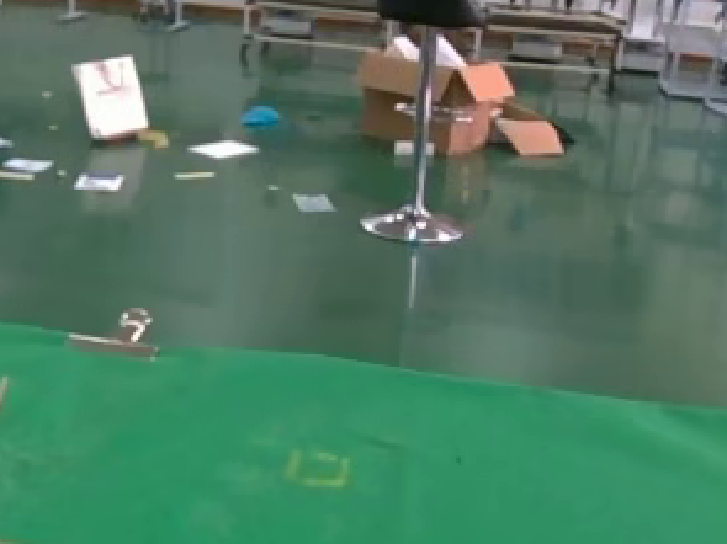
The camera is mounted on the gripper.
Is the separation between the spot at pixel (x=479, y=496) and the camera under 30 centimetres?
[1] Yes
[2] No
[2] No
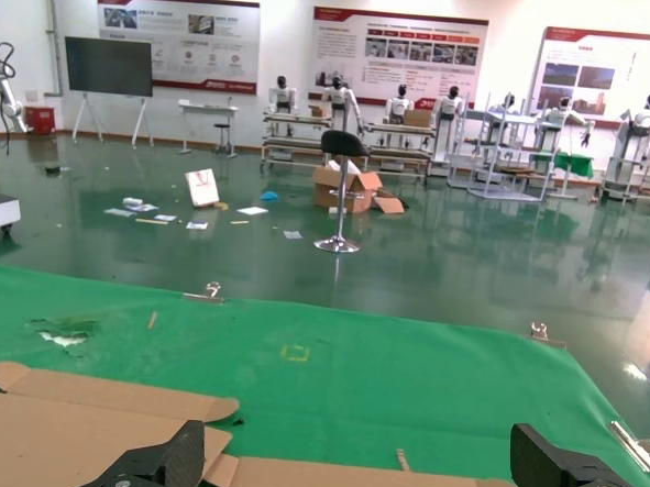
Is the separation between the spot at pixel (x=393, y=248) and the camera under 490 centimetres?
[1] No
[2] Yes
[2] Yes
